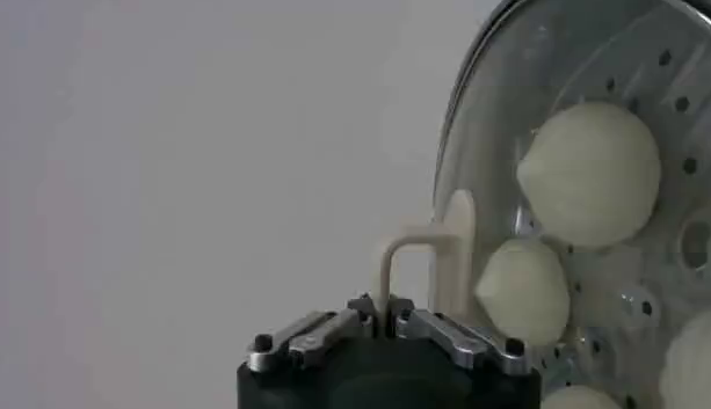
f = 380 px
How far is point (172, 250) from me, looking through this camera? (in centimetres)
49.3 cm
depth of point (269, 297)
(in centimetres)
51.7 cm
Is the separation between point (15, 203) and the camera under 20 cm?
no
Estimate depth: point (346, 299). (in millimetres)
528 mm
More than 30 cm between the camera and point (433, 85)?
yes
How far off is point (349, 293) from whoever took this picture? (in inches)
20.7 in
